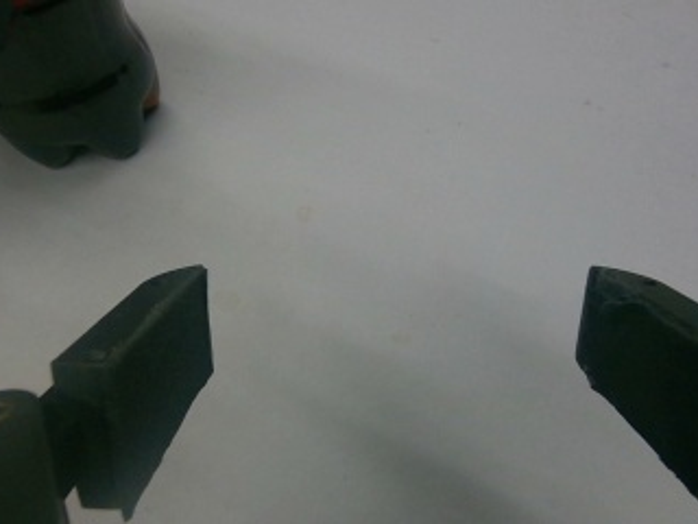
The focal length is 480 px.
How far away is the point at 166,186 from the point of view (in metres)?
0.18

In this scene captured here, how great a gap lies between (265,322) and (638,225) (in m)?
0.14

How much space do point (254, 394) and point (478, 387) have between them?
0.07 m

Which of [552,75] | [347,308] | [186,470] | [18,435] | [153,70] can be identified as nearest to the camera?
[18,435]

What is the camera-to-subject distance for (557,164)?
189mm

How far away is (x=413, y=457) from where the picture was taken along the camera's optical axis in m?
0.13

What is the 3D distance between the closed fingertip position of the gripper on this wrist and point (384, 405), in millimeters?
46

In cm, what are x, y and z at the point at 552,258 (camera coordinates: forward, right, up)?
(16.7, 7.2, 0.1)

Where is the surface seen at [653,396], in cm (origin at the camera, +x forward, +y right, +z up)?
(7.4, 4.8, -2.1)

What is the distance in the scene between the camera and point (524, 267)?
0.17m

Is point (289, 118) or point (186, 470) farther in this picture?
point (289, 118)

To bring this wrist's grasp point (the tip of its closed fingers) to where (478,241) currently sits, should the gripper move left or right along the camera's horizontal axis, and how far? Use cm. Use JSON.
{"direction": "right", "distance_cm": 3.7}

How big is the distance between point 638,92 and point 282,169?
0.16 meters

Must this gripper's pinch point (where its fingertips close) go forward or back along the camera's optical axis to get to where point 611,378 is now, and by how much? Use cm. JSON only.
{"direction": "back", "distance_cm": 2.9}

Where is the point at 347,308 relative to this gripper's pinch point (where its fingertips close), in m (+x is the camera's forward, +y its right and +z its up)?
(0.044, -0.010, -0.009)

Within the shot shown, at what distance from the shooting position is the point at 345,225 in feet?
0.57

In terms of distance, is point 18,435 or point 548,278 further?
point 548,278

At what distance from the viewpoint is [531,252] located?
16.8 cm

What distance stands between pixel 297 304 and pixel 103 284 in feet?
0.22

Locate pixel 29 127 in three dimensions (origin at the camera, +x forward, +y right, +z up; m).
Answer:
(0.159, -0.108, 0.045)

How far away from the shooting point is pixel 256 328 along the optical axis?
152 millimetres

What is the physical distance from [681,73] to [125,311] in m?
0.26

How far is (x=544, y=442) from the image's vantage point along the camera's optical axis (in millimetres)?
136

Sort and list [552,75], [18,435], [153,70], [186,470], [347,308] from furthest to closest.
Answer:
[552,75]
[153,70]
[347,308]
[186,470]
[18,435]

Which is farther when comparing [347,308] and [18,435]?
[347,308]

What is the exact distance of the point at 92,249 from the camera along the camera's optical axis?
16.6 centimetres

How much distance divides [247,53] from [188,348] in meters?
0.18
